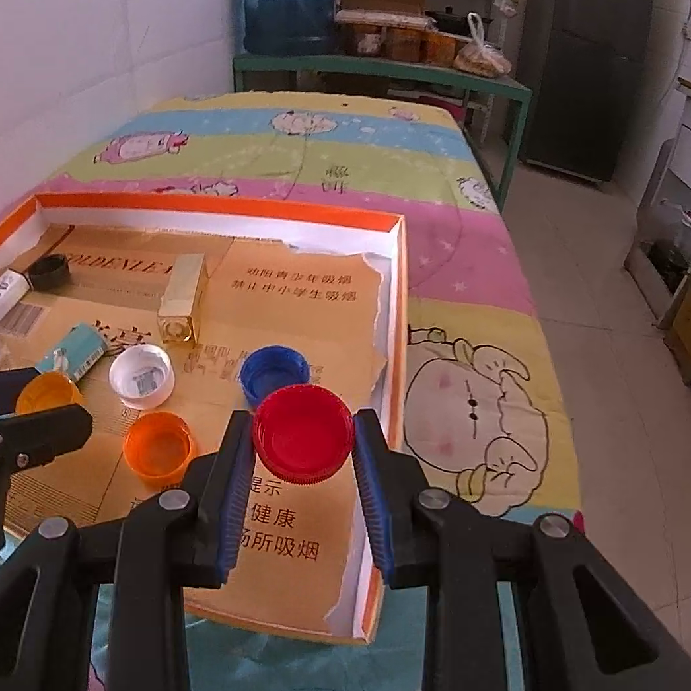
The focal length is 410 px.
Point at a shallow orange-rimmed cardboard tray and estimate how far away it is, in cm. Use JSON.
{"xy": [304, 578], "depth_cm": 12.6}
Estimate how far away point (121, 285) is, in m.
0.23
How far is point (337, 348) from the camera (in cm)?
20.2
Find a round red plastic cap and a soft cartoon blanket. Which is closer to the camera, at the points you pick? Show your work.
Round red plastic cap: at (304, 429), depth ~ 12.3 cm
Soft cartoon blanket: at (487, 429), depth ~ 17.4 cm
Comparison: 12.3 < 17.4
Closer to the camera: round red plastic cap
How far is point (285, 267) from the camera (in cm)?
25.1
